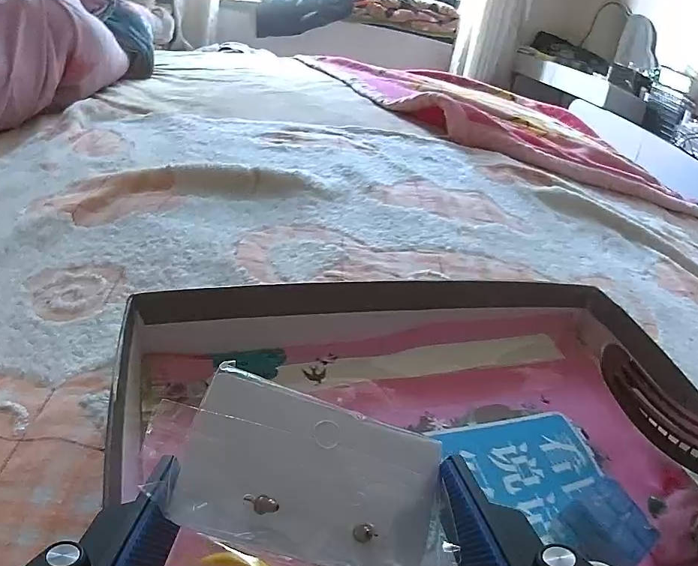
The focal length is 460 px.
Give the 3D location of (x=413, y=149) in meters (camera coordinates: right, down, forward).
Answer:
(0.085, -0.177, 0.589)

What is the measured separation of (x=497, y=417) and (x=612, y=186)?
716 millimetres

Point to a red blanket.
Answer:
(497,115)

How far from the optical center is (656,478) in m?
0.202

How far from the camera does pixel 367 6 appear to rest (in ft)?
7.855

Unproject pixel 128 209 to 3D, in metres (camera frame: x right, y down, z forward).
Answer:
(-0.179, -0.066, 0.350)

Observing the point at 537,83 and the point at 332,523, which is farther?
the point at 537,83

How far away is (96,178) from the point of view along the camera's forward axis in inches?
15.32

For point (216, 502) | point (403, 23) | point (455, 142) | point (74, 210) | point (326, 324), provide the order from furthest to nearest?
1. point (403, 23)
2. point (455, 142)
3. point (74, 210)
4. point (326, 324)
5. point (216, 502)

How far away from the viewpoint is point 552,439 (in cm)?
21.2

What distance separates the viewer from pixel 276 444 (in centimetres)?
10.2

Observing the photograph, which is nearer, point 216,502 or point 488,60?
point 216,502

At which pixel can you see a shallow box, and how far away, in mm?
(362, 303), 244 mm

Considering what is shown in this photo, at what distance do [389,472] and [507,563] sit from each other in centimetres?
4.0

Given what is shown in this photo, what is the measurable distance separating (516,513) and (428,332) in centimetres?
17.9

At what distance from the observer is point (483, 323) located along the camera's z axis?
0.910 feet

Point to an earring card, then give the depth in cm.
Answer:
(310,468), 10.1 cm

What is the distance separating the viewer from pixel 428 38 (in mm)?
2521

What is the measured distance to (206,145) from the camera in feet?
1.635

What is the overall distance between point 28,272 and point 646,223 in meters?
0.779
